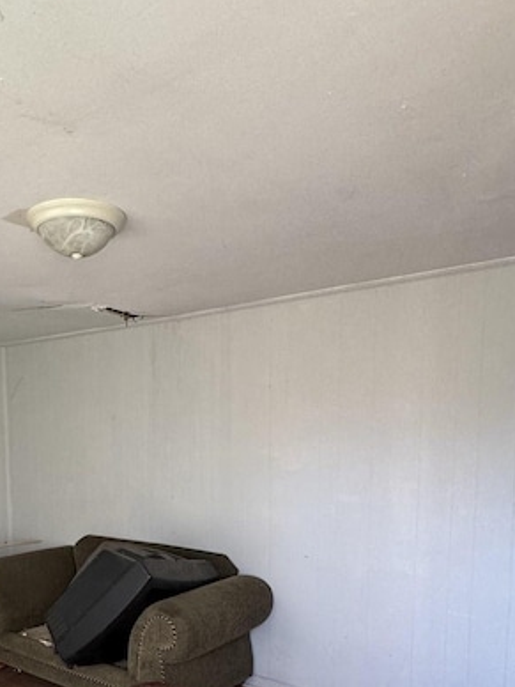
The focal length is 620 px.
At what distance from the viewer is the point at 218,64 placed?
4.54ft

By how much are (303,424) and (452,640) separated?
1.26m

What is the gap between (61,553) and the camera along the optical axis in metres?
3.71

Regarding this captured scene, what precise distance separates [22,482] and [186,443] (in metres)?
1.65

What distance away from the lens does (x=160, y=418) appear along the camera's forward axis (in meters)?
3.82

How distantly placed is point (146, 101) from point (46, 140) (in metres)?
0.29

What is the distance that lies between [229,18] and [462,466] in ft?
7.30

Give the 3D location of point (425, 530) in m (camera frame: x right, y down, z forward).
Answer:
(0.78, 0.90, 2.95)

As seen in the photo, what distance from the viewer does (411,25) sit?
52.4 inches

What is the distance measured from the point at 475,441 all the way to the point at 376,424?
0.45 metres

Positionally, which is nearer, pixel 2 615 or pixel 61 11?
pixel 61 11

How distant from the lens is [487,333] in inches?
117

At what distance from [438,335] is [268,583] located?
60.1 inches

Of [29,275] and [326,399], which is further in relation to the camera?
[326,399]

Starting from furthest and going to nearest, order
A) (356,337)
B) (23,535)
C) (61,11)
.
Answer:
(23,535) > (356,337) > (61,11)

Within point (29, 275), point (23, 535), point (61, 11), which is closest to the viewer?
point (61, 11)

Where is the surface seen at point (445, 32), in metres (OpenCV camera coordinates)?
(0.32, -0.53, 1.37)

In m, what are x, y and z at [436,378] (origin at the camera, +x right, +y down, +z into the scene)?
(0.79, 0.20, 3.04)

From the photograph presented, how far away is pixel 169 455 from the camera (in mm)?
3762

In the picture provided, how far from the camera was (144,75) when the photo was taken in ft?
4.58

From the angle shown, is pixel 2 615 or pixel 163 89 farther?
pixel 2 615

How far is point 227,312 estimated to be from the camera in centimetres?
365

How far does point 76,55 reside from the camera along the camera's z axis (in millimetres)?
1304
